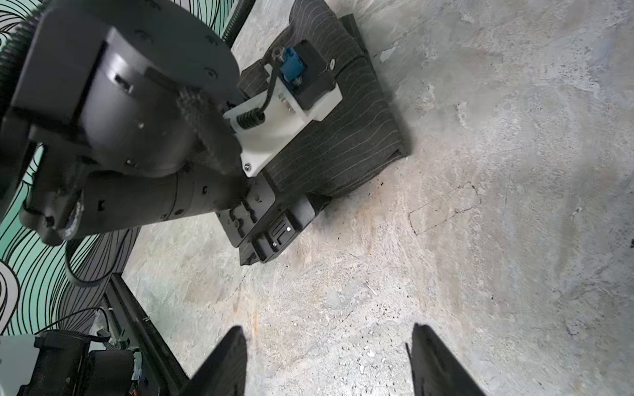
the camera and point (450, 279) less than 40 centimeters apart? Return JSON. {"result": true}
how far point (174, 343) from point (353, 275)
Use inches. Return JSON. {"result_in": 12.1}
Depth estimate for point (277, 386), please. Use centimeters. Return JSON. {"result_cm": 29.2}
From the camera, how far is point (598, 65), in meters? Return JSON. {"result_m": 0.185}
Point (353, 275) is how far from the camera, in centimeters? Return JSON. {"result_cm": 26.7}
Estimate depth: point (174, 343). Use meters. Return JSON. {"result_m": 0.436}
